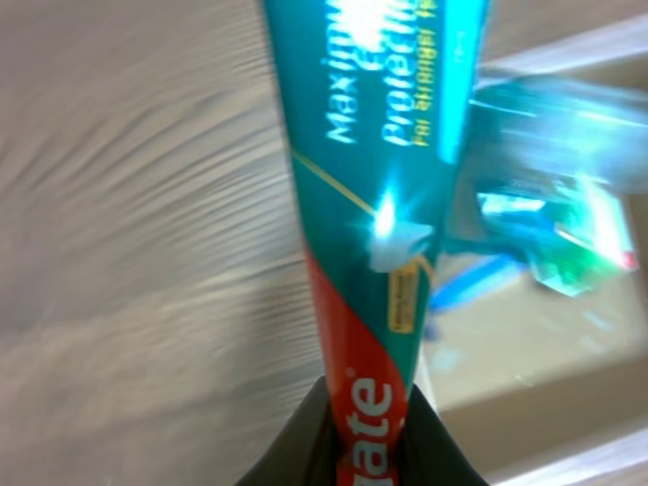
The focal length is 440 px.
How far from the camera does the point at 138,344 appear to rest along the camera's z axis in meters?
0.30

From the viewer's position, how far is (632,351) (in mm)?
280

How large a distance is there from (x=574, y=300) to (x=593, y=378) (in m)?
0.05

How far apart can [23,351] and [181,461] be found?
126 mm

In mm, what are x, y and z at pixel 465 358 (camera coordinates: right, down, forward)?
(95, 78, 287)

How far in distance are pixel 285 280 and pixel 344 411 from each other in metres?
0.23

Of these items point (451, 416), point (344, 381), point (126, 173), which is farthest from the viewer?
point (126, 173)

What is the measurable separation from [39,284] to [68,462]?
0.12 m

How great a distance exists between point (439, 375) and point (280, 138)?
0.631 ft

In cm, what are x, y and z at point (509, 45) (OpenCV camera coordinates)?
(12.9, -13.8, 29.3)

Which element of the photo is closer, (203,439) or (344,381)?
(344,381)

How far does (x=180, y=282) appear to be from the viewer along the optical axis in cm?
30.1

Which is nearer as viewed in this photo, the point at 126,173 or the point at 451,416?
the point at 451,416

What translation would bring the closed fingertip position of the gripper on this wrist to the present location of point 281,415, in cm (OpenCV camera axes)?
(-3.6, 8.1, 20.0)

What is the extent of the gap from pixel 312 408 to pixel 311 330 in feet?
0.73

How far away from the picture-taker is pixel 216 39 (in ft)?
1.00

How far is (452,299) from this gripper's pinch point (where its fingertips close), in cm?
21.0

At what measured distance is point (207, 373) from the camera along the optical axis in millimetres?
298

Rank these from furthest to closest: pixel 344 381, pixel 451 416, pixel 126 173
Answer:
pixel 126 173, pixel 451 416, pixel 344 381

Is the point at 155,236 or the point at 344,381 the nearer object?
the point at 344,381

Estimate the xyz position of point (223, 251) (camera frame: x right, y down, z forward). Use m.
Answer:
(-0.066, 0.006, 0.300)

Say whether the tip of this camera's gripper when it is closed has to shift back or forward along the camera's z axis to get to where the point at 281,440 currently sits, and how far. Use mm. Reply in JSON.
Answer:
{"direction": "back", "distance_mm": 28}

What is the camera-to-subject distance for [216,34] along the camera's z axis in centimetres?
30.4

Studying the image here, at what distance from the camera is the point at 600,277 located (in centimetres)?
27.9

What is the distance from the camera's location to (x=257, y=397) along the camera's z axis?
29.6 centimetres

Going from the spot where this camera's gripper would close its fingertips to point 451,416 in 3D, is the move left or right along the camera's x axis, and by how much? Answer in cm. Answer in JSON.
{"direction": "right", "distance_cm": 7.7}

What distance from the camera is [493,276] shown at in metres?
0.29
